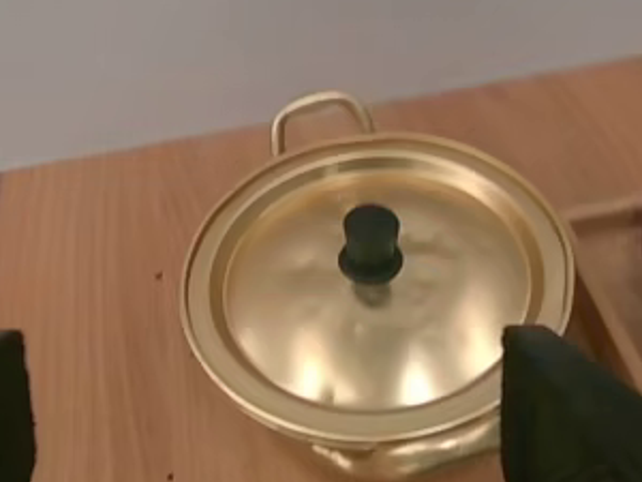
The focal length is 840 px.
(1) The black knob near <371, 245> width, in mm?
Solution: 23 mm
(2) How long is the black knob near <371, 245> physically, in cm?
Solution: 3.4 cm
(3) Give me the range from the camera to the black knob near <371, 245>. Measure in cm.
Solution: 33.8 cm
